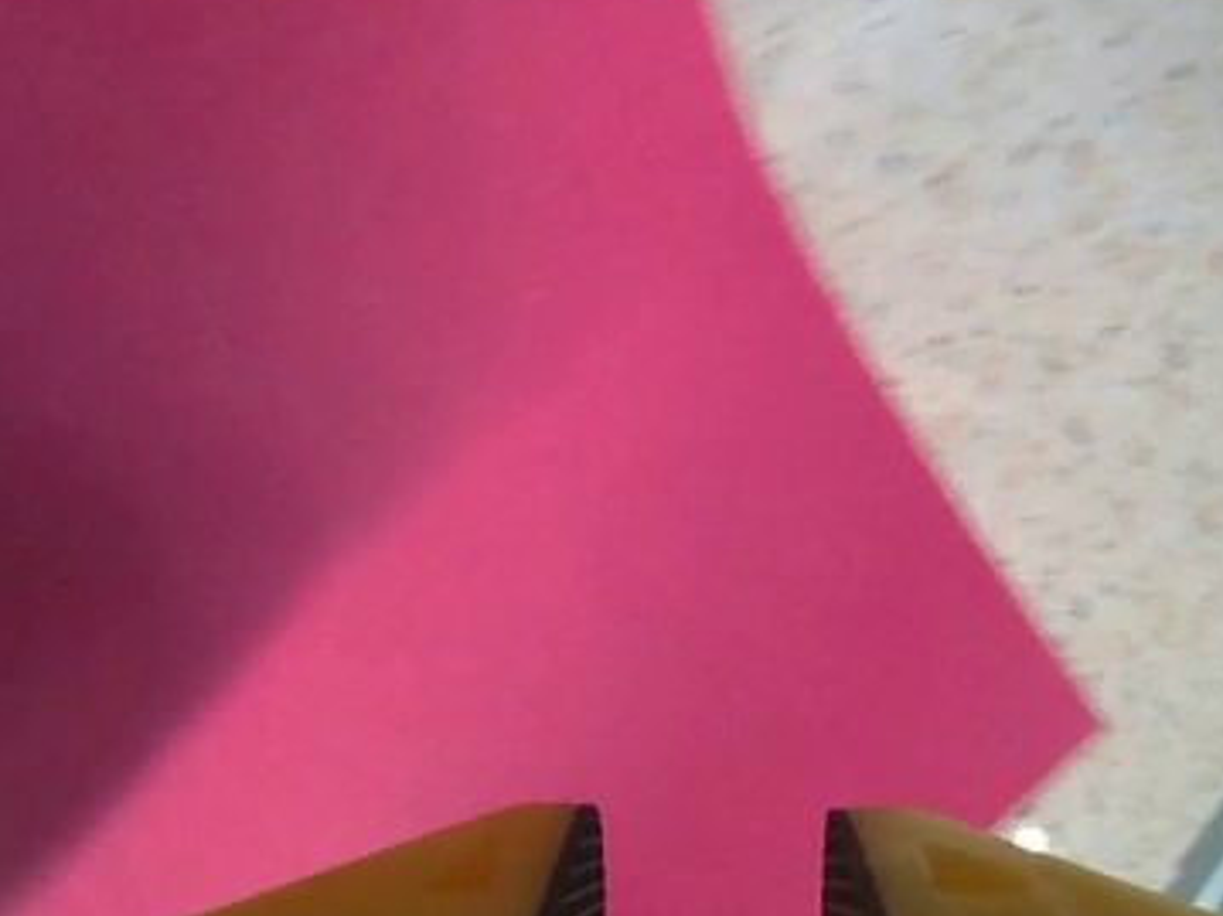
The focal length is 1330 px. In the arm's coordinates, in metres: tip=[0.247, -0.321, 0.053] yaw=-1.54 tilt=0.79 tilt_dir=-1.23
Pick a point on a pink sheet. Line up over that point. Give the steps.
Pink sheet: pixel (243, 403)
Where the gripper would land: (420, 682)
Offset right in the picture: about -0.014 m
Offset up in the picture: about 0.029 m
Picture right, in the arm's axes = (cos(yaw), sin(yaw)) = (cos(-1.54), sin(-1.54)) = (0.031, -1.000)
Picture up, in the arm's axes = (-sin(yaw), cos(yaw)) = (1.000, 0.031)
Move = offset right * picture right + offset up * picture up = -0.014 * (0.031, -1.000) + 0.029 * (1.000, 0.031) = (0.029, 0.015) m
New position = tip + move = (0.247, -0.321) + (0.029, 0.015) = (0.276, -0.306) m
Distance to move = sqrt(0.029^2 + 0.015^2) = 0.033 m
Lined up before moving (within 0.02 m)? 0.033 >= 0.02, so no
